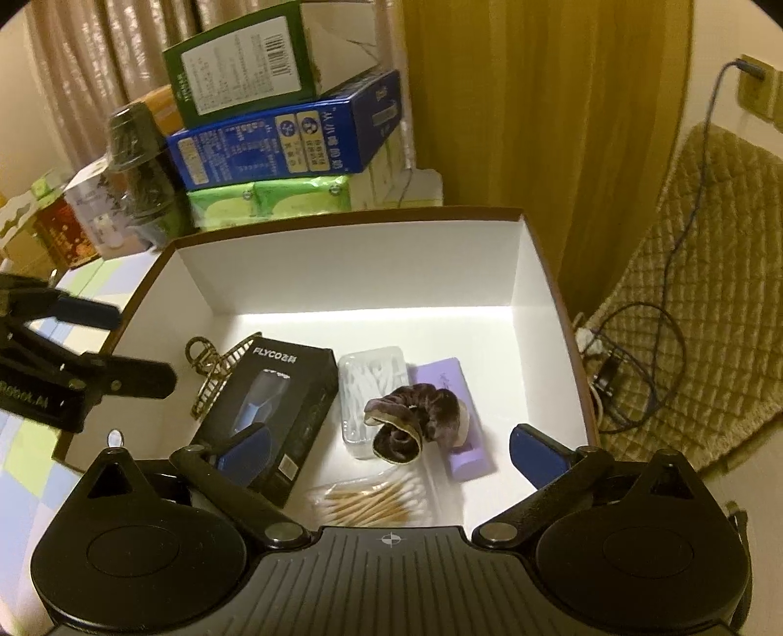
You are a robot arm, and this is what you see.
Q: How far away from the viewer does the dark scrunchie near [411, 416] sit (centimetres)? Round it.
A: 21 cm
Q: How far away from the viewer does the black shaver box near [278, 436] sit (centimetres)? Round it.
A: 25 cm
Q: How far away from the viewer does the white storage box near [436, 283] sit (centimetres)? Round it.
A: 34 cm
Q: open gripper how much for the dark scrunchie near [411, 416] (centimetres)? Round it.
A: 6 cm
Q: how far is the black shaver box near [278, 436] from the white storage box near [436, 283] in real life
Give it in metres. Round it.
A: 0.20 m
